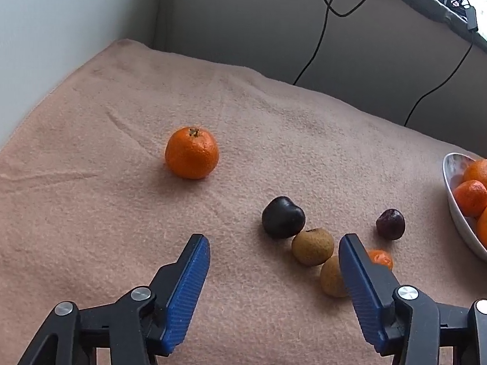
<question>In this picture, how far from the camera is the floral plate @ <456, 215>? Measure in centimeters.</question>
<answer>~22.6 cm</answer>
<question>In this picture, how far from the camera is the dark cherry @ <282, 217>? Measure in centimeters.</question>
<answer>~16.9 cm</answer>
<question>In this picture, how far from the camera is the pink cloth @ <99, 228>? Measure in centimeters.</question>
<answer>~13.5 cm</answer>
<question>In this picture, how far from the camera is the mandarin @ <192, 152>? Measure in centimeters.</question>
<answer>~17.2 cm</answer>
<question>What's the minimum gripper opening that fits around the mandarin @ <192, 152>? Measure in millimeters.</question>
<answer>~36 mm</answer>
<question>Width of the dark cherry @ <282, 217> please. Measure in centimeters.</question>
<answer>~2.6 cm</answer>
